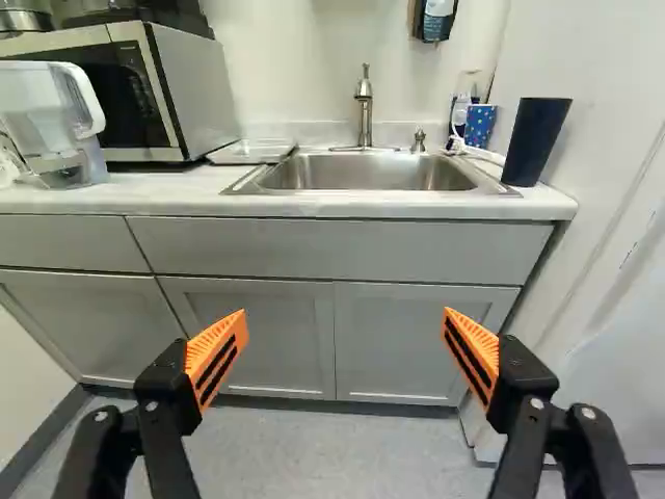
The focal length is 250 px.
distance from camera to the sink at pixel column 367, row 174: 35.7 inches
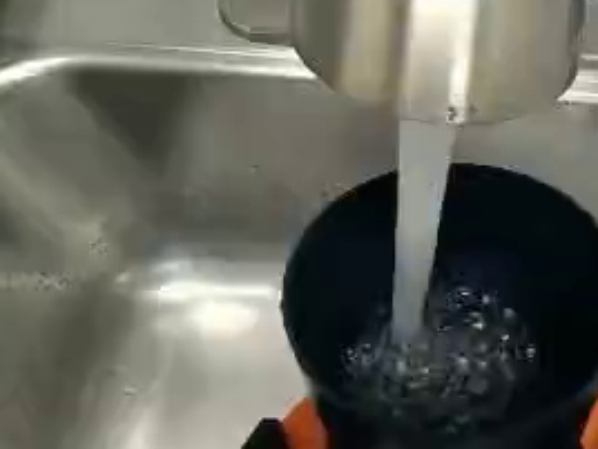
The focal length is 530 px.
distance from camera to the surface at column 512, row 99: 3.3 inches
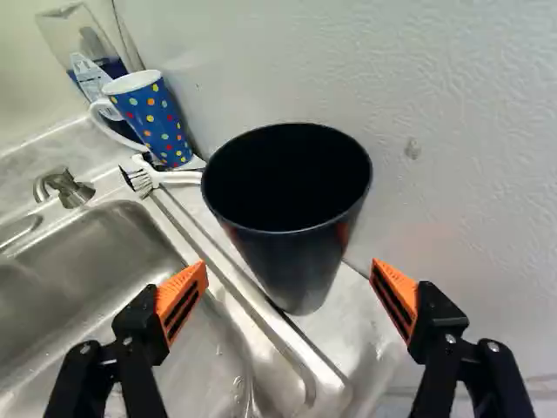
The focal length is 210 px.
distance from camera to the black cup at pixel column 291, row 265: 4.2 inches
